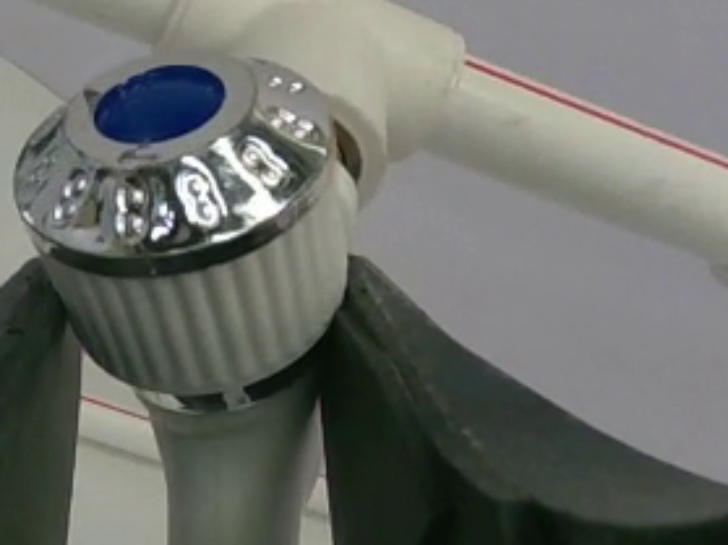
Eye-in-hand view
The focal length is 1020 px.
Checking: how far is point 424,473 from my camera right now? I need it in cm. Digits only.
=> 8.1
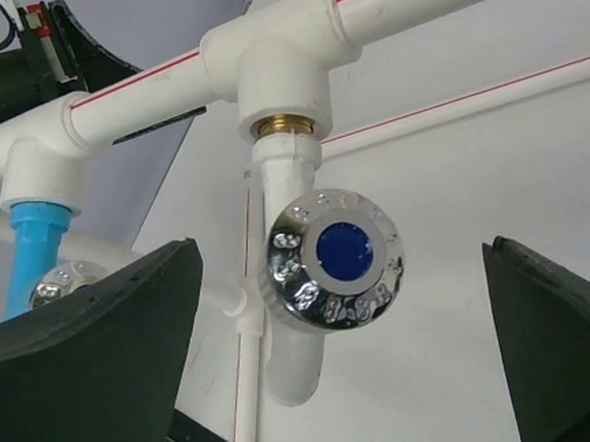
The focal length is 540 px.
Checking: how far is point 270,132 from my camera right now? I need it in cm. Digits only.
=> 20.2
